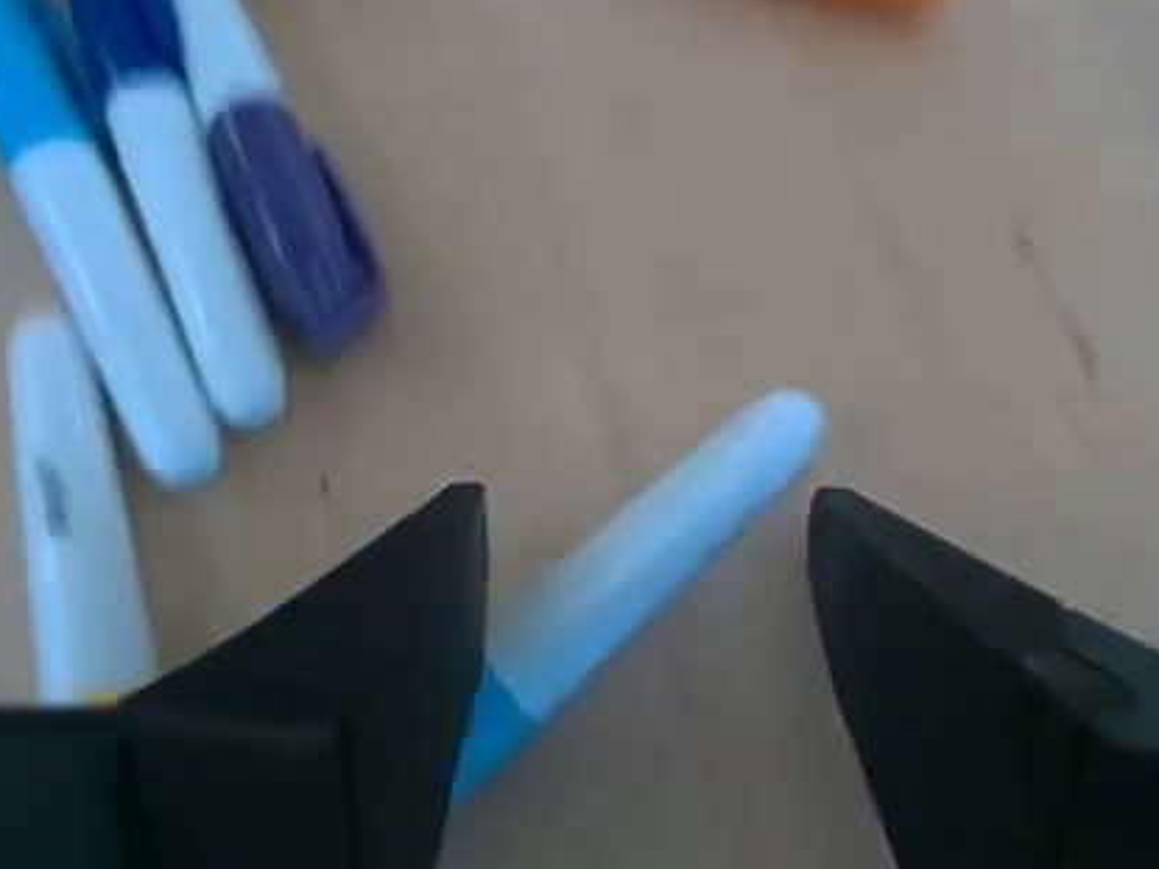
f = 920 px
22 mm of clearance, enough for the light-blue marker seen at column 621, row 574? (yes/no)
Yes

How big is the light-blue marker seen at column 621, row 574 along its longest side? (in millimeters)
Around 55 mm

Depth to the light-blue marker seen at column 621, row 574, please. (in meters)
Around 0.102 m

